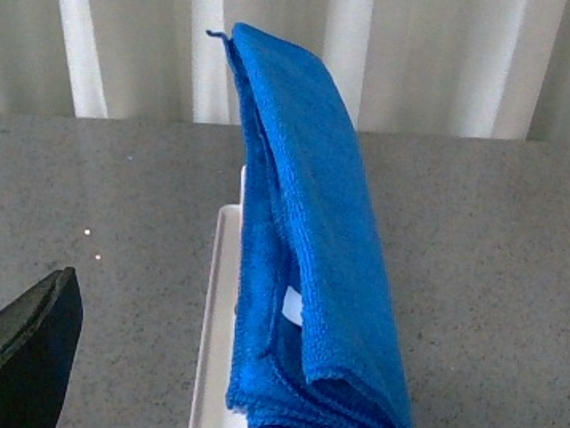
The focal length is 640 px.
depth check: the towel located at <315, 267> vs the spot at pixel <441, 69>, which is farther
The spot at pixel <441, 69>

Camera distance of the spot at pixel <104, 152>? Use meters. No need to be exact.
Roughly 0.67 m

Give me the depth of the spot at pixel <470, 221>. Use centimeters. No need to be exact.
Roughly 60 cm

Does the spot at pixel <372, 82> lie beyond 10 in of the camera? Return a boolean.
True

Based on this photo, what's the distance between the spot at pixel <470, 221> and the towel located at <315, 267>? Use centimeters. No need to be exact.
Roughly 35 cm

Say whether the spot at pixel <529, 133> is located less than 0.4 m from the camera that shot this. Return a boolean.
False

